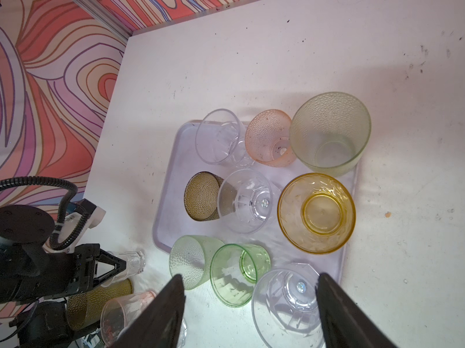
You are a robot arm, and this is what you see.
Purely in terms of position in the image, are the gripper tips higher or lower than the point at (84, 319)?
In the image, the gripper tips appear higher than the point at (84, 319).

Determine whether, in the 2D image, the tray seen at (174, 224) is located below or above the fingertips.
The tray seen at (174, 224) appears above the fingertips in the 2D image.

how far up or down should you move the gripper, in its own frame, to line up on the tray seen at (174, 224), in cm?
It's 19.5 cm down.

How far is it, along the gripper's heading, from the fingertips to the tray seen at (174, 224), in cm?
Looks like 27.3 cm.

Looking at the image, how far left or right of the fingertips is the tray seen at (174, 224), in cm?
About 15.4 cm to the left, I think.

